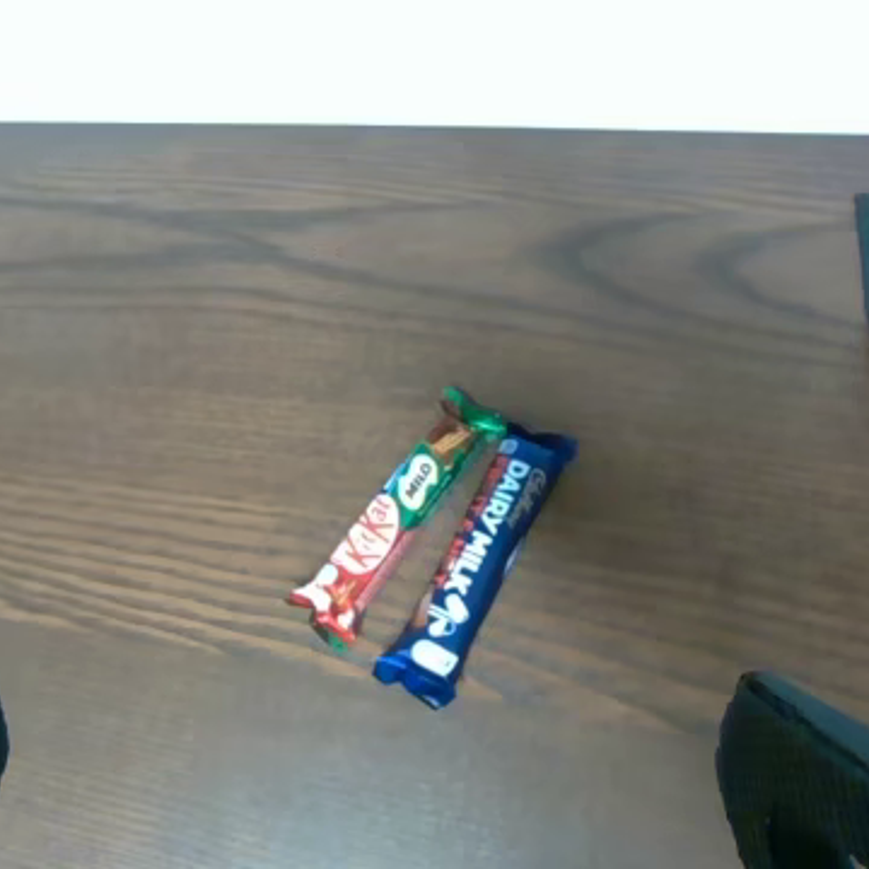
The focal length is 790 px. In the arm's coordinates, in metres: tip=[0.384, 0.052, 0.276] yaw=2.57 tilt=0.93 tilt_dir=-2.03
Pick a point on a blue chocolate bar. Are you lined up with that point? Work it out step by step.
Blue chocolate bar: pixel (421, 662)
Going straight down, the gripper lands at: (440, 793)
Gap right in the image: about -0.006 m
Gap up in the image: about 0.054 m
Image right, in the arm's axes = (cos(yaw), sin(yaw)) = (cos(2.57), sin(2.57)) = (-0.841, 0.541)
Image up, in the arm's axes = (-sin(yaw), cos(yaw)) = (-0.541, -0.841)
Move = gap right * image right + gap up * image up = -0.006 * (-0.841, 0.541) + 0.054 * (-0.541, -0.841) = (-0.024, -0.049) m
New position = tip + move = (0.384, 0.052) + (-0.024, -0.049) = (0.360, 0.003) m
Distance to move = sqrt((-0.024)^2 + (-0.049)^2) = 0.055 m
Lined up (within 0.02 m)? 0.055 >= 0.02, so no
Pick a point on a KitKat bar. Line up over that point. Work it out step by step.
KitKat bar: pixel (339, 592)
Going straight down, the gripper lands at: (440, 793)
Gap right in the image: about -0.044 m
Gap up in the image: about 0.087 m
Image right, in the arm's axes = (cos(yaw), sin(yaw)) = (cos(2.57), sin(2.57)) = (-0.841, 0.541)
Image up, in the arm's axes = (-sin(yaw), cos(yaw)) = (-0.541, -0.841)
Move = gap right * image right + gap up * image up = -0.044 * (-0.841, 0.541) + 0.087 * (-0.541, -0.841) = (-0.010, -0.097) m
New position = tip + move = (0.384, 0.052) + (-0.010, -0.097) = (0.374, -0.045) m
Distance to move = sqrt((-0.010)^2 + (-0.097)^2) = 0.098 m
Lined up before the move (within 0.02 m)? 0.098 >= 0.02, so no
